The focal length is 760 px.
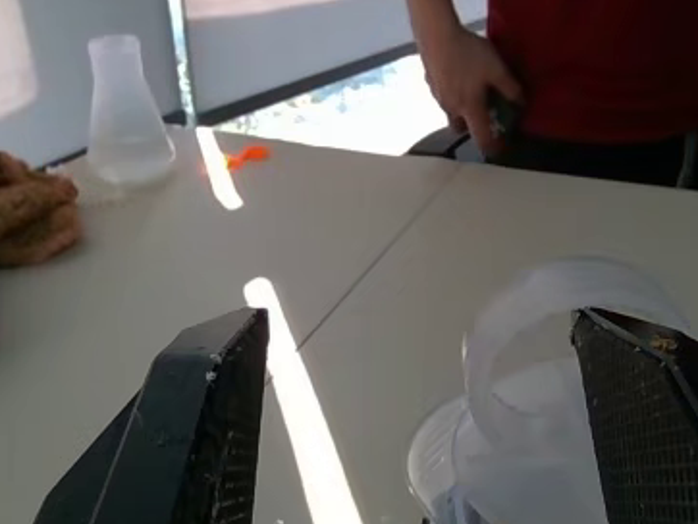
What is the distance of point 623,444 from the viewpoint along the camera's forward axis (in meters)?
0.09

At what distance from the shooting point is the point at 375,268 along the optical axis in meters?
0.58

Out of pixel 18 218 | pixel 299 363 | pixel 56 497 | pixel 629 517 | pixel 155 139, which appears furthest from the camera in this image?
pixel 155 139

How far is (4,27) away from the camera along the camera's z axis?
928 mm

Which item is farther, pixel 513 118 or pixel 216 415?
pixel 513 118

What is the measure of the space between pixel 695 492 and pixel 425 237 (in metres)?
0.57

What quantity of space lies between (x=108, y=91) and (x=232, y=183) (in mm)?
149

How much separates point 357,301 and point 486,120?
0.35 meters

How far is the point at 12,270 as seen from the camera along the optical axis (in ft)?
1.96

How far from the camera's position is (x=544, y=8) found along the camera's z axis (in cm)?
77.3

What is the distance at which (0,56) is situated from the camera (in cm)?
93.1

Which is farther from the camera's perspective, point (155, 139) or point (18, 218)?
point (155, 139)

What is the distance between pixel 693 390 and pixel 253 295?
0.48 meters

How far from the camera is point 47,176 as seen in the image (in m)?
0.69

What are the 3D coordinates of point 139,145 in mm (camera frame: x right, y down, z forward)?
(-208, -116, 761)

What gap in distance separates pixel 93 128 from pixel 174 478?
0.75 metres

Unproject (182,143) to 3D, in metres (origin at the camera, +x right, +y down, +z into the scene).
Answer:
(-0.190, -0.135, 0.871)

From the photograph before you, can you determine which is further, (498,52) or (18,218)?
(498,52)

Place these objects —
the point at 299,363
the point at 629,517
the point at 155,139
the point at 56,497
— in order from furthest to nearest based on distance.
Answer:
1. the point at 155,139
2. the point at 299,363
3. the point at 629,517
4. the point at 56,497

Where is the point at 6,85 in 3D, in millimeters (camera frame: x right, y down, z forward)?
(-426, -220, 949)

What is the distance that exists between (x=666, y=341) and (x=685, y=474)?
1.6 cm

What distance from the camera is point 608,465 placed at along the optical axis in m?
0.10

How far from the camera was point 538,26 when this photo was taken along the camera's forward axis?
0.78 meters
